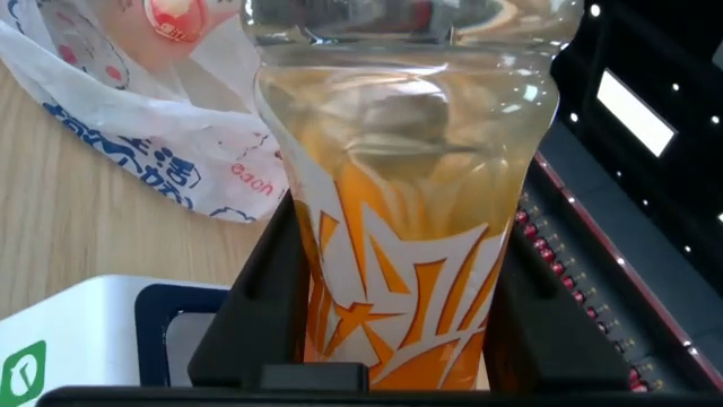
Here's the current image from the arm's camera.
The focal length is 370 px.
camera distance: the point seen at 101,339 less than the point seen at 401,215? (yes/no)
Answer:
no
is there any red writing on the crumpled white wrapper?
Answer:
yes, there's some red writing on it.
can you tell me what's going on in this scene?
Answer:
a dark gripper is up against a shiny see-through package with an orange lower part and bold white lettering. behind it there's a light wood surface with a crumpled printed wrapper and a white device with a green logo. on the right is a black panel with small bright dots and a row of red bits.
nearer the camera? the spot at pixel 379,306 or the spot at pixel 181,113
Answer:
It's the spot at pixel 379,306.
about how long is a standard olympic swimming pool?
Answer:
an olympic swimming pool is 50 metres long.
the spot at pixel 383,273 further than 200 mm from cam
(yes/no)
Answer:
no
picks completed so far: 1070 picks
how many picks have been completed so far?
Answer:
1070 picks have been completed so far.
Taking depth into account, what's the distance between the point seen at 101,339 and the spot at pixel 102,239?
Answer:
My estimate is 106 mm.
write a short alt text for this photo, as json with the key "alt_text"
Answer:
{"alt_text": "a clear and orange package with white lettering held between dark gripper fingers above a wooden surface"}
